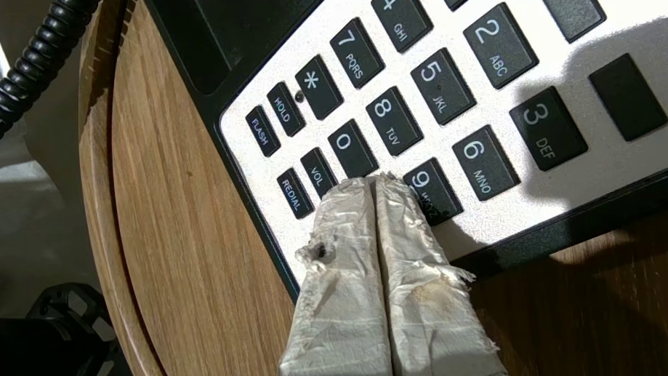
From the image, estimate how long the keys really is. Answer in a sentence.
Measured along its longest side, the keys is about 1.5 cm.
